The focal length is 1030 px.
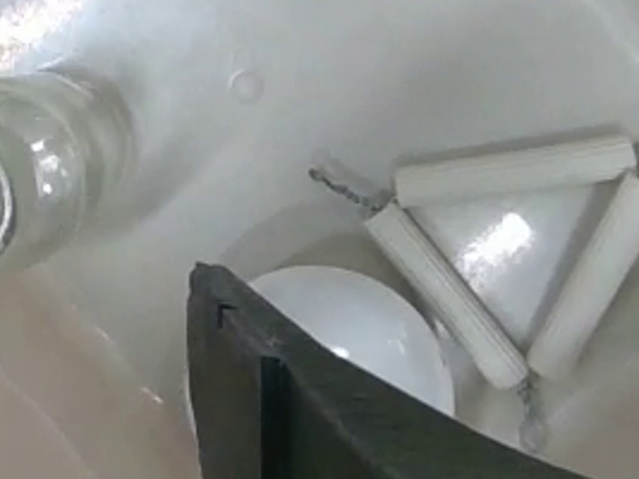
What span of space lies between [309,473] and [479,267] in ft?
0.680

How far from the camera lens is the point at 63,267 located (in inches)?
11.49

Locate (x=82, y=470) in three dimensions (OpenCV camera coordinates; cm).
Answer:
(-5.8, 5.8, 25.4)

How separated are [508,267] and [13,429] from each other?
5.26 inches

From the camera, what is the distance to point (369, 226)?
0.286 m

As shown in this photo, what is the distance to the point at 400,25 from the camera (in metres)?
0.275

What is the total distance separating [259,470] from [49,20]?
20.2 centimetres

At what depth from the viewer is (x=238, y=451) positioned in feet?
0.372

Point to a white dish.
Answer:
[348, 329]

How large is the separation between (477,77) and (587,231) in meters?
0.047

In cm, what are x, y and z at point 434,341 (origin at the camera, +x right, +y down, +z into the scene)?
(2.8, 2.6, 29.0)

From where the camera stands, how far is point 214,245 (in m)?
0.289

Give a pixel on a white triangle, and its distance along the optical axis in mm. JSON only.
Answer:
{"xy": [513, 166], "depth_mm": 281}

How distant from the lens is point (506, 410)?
29.8 centimetres

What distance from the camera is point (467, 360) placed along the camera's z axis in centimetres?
29.6

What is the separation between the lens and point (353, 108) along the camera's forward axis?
280 mm
